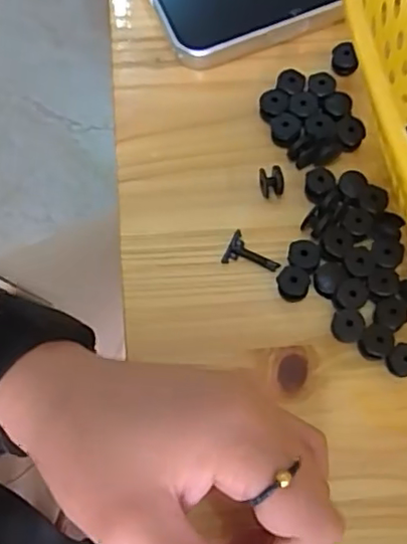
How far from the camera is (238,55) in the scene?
323 mm

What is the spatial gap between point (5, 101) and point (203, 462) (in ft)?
4.183

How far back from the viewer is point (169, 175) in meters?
0.296

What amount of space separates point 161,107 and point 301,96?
69 millimetres

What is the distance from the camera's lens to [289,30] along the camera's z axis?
0.322 m

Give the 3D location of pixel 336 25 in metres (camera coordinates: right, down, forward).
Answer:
(0.069, -0.125, 0.327)

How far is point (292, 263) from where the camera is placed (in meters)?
0.263

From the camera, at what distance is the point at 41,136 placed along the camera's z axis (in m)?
1.271

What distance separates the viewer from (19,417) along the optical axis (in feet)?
0.667

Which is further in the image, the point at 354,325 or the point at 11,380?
the point at 354,325

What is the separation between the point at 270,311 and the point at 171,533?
0.380 feet

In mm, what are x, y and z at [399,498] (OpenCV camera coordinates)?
(78, 91, 232)

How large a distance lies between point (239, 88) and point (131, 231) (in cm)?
9.3

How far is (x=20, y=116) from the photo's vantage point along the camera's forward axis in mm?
1299

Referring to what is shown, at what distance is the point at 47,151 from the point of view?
124.7 cm

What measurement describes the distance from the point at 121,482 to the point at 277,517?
48 millimetres

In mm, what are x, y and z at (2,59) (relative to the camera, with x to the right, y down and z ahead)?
(-420, -437, 1349)

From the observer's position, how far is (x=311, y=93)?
0.986 ft

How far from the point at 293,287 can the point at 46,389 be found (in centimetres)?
11.1
